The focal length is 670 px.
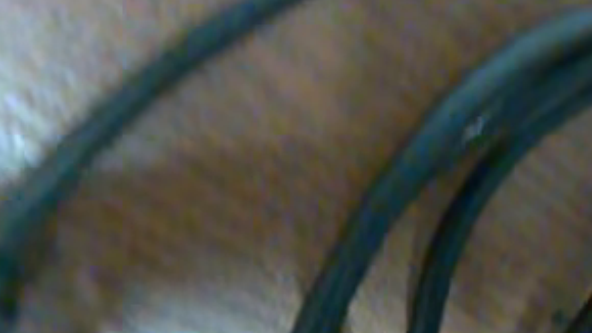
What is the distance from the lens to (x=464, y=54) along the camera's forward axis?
0.096 metres

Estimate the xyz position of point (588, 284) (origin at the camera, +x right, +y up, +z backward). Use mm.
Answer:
(50, -20, -105)

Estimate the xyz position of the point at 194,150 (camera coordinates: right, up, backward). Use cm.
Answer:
(-1.3, 0.2, -9.4)

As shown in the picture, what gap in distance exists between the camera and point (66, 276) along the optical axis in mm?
95

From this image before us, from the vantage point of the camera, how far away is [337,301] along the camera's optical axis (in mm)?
96

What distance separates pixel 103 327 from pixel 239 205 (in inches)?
1.04

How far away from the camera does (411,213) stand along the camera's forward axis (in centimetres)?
9.9

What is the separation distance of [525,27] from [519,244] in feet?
0.109

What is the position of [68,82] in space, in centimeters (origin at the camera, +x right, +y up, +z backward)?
(-2.8, 1.0, -9.1)

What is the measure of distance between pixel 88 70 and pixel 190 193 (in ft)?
0.066

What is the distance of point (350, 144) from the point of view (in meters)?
0.096

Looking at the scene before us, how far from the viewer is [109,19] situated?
0.090m

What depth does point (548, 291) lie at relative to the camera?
10.5cm

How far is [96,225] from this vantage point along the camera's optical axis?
95 millimetres

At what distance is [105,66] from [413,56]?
0.041 meters

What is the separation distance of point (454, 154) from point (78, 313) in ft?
0.190

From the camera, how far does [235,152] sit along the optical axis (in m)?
0.095

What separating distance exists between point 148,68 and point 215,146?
0.013 meters
